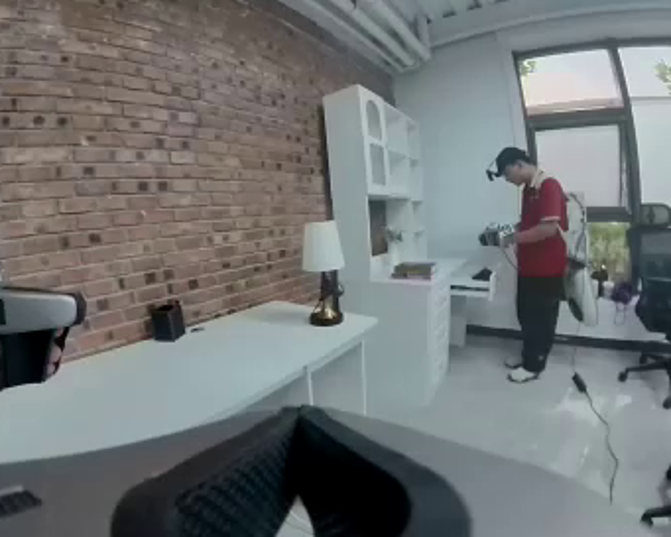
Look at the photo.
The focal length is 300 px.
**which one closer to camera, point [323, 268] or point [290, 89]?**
Going with point [323, 268].

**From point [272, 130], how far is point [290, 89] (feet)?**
Estimated: 1.1 feet.

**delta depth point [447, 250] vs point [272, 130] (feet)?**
4.1 feet, approximately.

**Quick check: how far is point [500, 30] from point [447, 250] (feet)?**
I get 6.9 feet.

